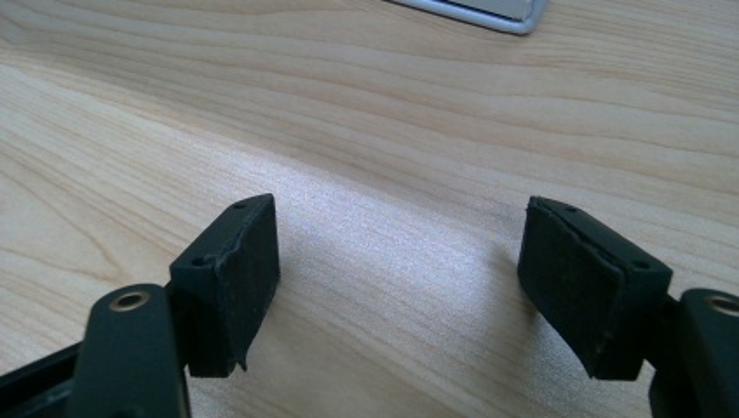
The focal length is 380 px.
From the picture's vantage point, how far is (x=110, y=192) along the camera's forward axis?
117mm

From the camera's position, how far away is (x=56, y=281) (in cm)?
10.3

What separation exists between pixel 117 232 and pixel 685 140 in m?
0.185

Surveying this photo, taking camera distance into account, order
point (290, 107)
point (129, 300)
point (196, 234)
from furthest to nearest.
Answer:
1. point (290, 107)
2. point (196, 234)
3. point (129, 300)

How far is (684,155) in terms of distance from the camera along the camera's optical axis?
12.5 centimetres

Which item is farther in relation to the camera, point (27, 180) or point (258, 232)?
point (27, 180)

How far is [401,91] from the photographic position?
0.452 ft

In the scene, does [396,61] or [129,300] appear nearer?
[129,300]

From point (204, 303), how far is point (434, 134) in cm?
9.1

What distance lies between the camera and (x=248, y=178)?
12.0cm

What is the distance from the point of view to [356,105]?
0.134 meters

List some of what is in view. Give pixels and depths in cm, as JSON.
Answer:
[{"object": "table", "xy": [393, 131], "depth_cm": 12.9}]

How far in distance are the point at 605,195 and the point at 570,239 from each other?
0.184ft

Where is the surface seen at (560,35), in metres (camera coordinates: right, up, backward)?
(0.078, 0.071, -0.154)

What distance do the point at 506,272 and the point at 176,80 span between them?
0.433 feet

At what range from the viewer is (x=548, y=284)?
0.081 metres

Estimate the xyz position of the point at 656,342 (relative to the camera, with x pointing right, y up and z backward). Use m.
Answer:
(0.048, -0.022, -0.063)

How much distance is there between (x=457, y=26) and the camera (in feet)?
0.510
